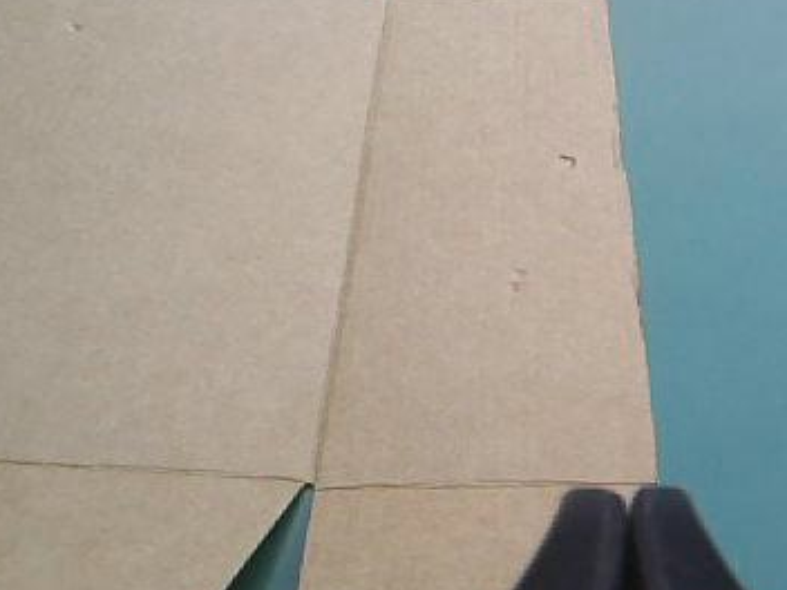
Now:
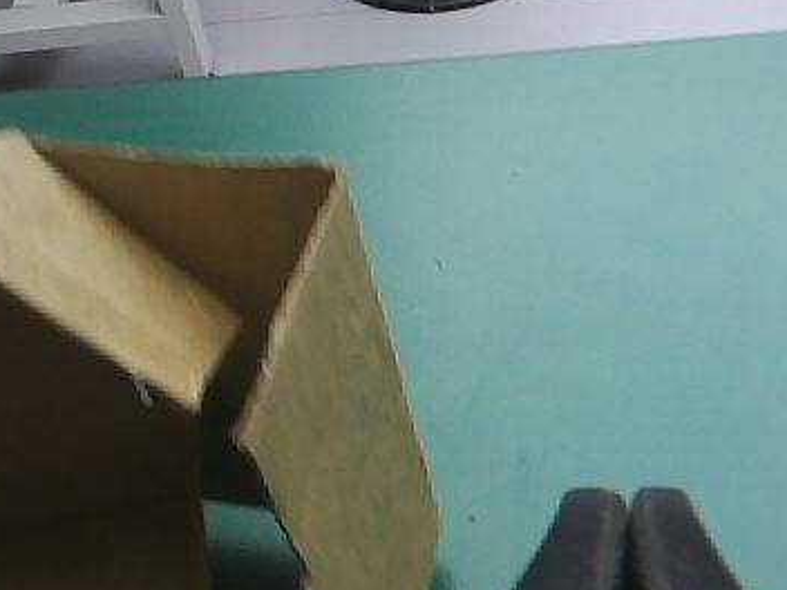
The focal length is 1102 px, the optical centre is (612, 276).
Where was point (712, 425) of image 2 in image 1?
[727, 105]
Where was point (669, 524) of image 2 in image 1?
on the gripper
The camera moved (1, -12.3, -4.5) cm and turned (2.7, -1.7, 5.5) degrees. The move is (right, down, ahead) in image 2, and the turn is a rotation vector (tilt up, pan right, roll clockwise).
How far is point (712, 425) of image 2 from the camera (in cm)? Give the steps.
In image 1: (727, 105)
Lens distortion: small
Without the rotation = (727, 105) rotated by (-2.7, 1.7, -5.5) degrees = (745, 146)
Shift in y = 146 - 425 = -279 px
Pixels from centre = 146 - 276 = -130 px
Depth = (focal length * move down - pixels from centre * move ahead) / shift = (1102 * (-12.3) - (-130) * (-4.5)) / (-279) = (-13554.6 - 585) / (-279) = -14139.6 / (-279) = 50.7 cm
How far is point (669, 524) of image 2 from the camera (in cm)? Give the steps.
In image 1: it moves with the camera, so can't triangulate
Estimated depth ≈ 10.8 cm
